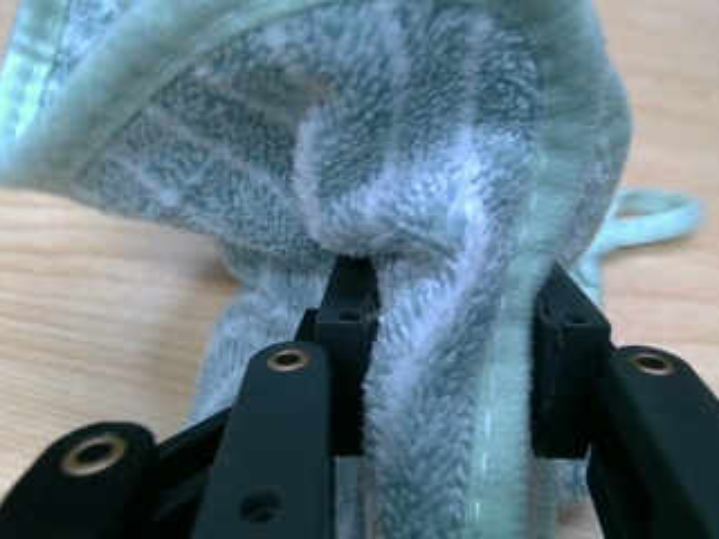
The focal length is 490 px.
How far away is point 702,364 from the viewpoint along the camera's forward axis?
0.128 m

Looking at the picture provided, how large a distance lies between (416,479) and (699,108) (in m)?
0.206

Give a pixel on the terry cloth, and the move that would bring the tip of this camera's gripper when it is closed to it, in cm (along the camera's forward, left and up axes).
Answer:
(410, 225), offset (-3.2, 1.0, 1.6)

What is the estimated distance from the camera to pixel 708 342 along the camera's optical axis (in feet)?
0.432

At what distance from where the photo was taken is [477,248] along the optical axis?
7.6 centimetres

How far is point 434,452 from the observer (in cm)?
7.2

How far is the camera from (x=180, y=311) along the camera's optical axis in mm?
143

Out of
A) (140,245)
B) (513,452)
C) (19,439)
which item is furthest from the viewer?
(140,245)

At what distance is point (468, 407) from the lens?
75mm

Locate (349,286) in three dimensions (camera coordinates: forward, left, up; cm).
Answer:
(8.9, 0.2, -0.3)

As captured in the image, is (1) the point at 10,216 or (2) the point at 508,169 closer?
(2) the point at 508,169

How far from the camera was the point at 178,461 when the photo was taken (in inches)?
2.61

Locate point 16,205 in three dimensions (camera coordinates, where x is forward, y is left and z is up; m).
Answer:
(0.168, 0.111, 0.021)

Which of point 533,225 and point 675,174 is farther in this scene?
point 675,174

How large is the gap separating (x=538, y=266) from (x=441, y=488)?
3.9cm

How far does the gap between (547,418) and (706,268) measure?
110 millimetres

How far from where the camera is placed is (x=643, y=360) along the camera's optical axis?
0.229 ft
